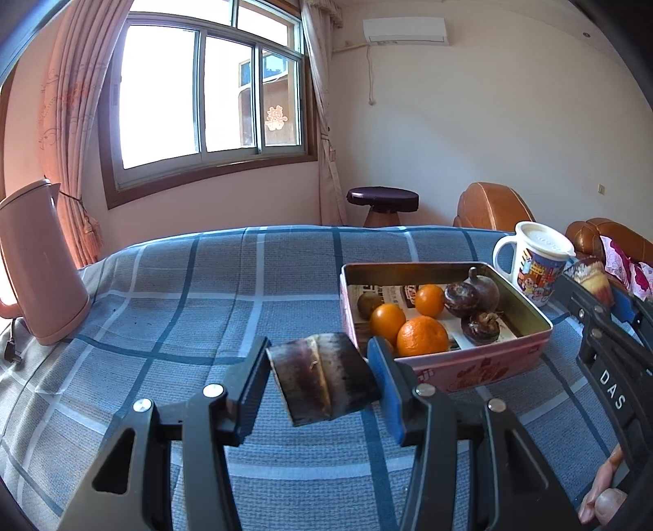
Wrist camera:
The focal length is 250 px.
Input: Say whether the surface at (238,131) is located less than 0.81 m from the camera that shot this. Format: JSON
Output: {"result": false}
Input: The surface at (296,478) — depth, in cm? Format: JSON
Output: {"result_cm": 12.0}
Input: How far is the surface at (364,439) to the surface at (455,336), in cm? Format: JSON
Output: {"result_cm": 14.8}
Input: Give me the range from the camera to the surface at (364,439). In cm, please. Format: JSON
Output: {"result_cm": 14.5}
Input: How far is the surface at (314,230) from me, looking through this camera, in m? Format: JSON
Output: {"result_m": 0.347}
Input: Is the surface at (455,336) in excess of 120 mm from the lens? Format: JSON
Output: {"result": true}
